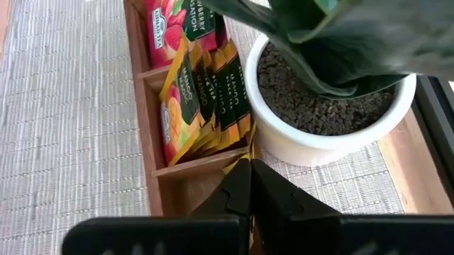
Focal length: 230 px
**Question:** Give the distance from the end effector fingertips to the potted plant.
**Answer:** Approx. 5.2 cm.

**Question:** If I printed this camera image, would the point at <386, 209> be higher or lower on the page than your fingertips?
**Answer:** Lower.

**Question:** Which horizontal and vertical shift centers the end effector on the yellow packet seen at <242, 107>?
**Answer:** Left by 0.4 cm and up by 1.8 cm.

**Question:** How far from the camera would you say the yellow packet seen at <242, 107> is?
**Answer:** Approx. 14.2 cm.

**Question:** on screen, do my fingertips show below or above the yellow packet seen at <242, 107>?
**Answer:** Below.

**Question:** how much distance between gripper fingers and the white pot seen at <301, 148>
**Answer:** Approx. 3.6 cm.

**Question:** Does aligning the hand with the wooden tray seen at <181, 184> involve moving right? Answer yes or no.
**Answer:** No.

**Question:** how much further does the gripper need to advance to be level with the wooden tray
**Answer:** Approx. 6.1 cm.

